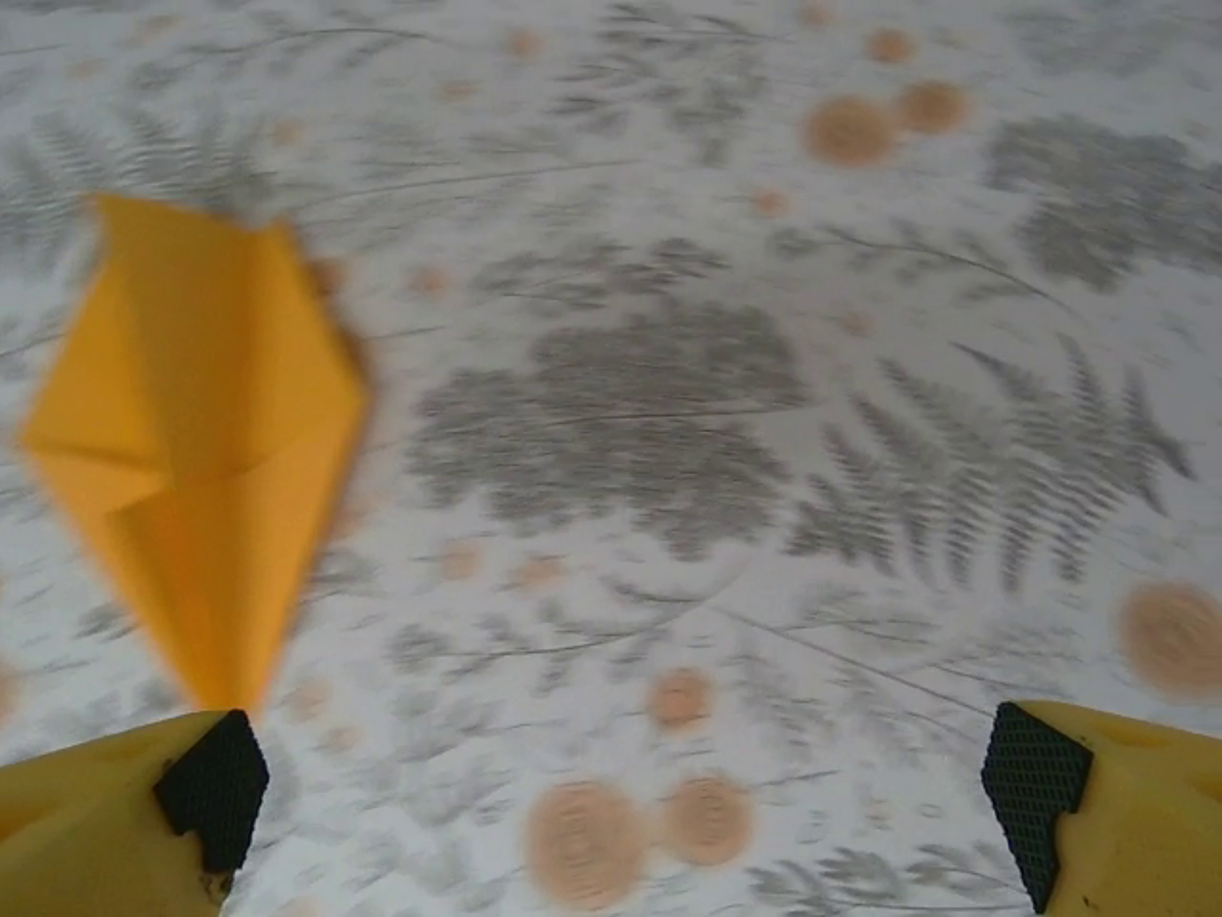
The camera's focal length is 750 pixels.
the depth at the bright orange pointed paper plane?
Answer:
Estimated at 26.5 centimeters.
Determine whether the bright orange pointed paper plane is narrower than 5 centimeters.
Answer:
no
